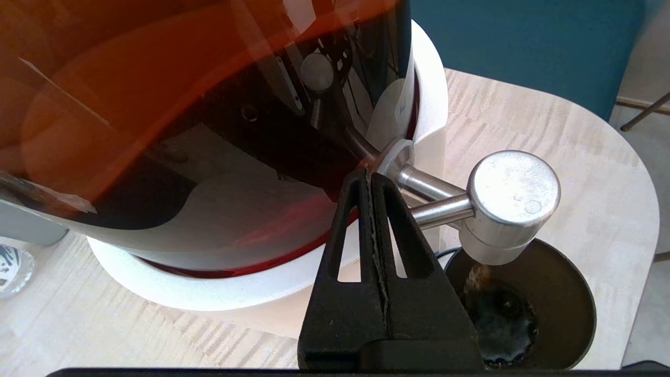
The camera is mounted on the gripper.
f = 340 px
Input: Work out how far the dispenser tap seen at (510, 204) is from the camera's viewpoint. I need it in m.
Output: Roughly 0.098 metres.
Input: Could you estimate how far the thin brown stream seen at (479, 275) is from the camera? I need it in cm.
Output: Roughly 20.3 centimetres.
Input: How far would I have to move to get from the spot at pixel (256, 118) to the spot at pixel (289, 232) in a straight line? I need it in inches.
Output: Roughly 1.9 inches.
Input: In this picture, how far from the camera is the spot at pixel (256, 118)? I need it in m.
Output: Roughly 0.098 metres.
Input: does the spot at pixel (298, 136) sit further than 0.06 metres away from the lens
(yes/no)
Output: Yes.
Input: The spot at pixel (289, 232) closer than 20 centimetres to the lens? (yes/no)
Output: Yes.
